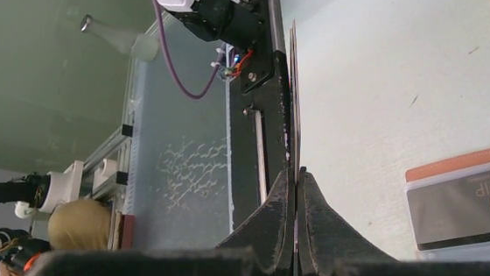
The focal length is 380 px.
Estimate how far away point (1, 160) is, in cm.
182.8
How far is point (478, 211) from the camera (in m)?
0.303
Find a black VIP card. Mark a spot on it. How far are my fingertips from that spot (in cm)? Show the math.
Where the fingertips would meet: at (296, 179), depth ≈ 14.9 cm
Black VIP card: at (463, 208), depth ≈ 31.2 cm
Ahead = object depth - fingertip depth = 31.2 - 14.9 = 16.3 cm
Right of the fingertips ≈ 13.6 cm
Down from the fingertips ≈ 4.3 cm
Total distance = sqrt(ahead^2 + right^2 + down^2) = sqrt(16.3^2 + 13.6^2 + 4.3^2) = 21.7 cm
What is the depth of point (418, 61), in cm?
39.4
